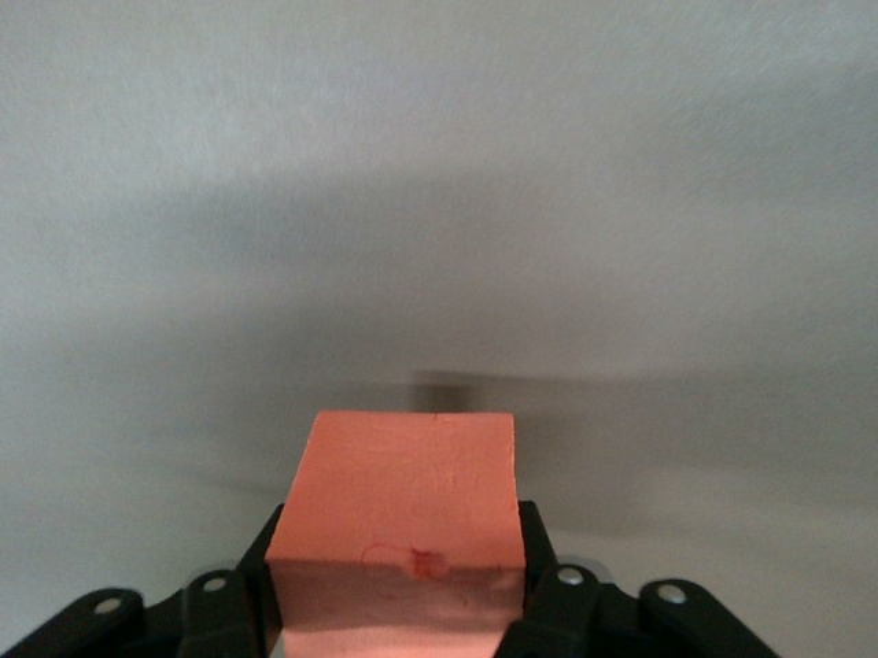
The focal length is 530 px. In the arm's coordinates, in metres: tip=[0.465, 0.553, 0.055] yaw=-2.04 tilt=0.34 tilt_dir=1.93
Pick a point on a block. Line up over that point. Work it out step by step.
Block: at (397, 501)
Where the gripper would land: (407, 524)
Offset right in the picture ≈ 0.004 m
Offset up in the picture ≈ 0.025 m
Picture right, in the arm's axes = (cos(yaw), sin(yaw)) = (cos(-2.04), sin(-2.04)) = (-0.452, -0.892)
Picture up, in the arm's axes = (-sin(yaw), cos(yaw)) = (0.892, -0.452)
Move = offset right × picture right + offset up × picture up = 0.004 × (-0.452, -0.892) + 0.025 × (0.892, -0.452) = (0.020, -0.015) m
Goal = tip + move = (0.465, 0.553) + (0.020, -0.015) = (0.485, 0.538) m
Distance to move = √(0.020² + (-0.015)²) = 0.025 m
Lined up before the move (within 0.02 m)? 0.025 ≥ 0.02, so no
